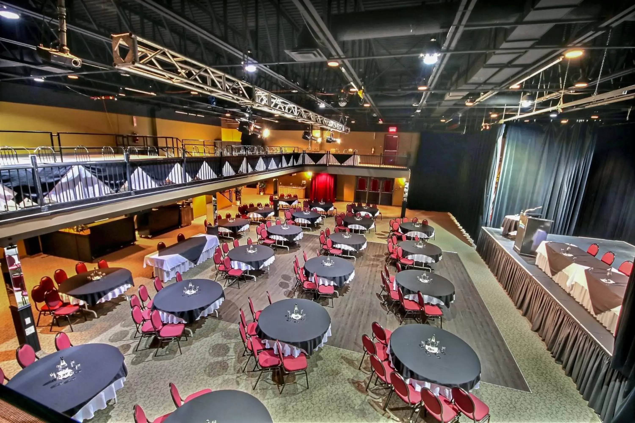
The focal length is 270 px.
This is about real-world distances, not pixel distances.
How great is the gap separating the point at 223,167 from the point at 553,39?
10459 millimetres

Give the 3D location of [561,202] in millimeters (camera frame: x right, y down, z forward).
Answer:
(11074, -409, 12391)

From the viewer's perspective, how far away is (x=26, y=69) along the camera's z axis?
377 inches

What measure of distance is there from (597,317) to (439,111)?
10280 mm

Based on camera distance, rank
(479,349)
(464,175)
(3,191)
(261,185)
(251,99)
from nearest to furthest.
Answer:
(3,191) → (479,349) → (251,99) → (464,175) → (261,185)

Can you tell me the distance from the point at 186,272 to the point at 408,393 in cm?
868

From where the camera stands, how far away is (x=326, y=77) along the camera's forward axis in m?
11.3

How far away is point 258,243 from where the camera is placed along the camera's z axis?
40.8 ft

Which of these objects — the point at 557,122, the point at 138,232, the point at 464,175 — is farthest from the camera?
the point at 464,175

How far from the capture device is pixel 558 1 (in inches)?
132

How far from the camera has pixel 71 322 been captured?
285 inches

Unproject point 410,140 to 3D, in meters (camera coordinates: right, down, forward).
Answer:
(7.30, -5.61, 21.47)

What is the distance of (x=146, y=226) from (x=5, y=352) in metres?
8.52

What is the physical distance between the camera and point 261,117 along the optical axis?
67.8 ft

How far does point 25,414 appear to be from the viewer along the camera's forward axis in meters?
1.29

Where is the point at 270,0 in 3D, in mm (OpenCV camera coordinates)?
(-945, -4273, 5520)

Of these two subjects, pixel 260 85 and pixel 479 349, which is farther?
pixel 260 85

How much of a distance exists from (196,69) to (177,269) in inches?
264

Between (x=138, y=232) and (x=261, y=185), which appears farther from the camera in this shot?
(x=261, y=185)

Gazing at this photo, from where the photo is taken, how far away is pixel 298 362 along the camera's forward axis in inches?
214

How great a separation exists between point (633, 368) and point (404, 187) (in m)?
14.3

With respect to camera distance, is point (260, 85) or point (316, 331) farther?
point (260, 85)

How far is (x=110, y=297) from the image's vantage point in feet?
25.3
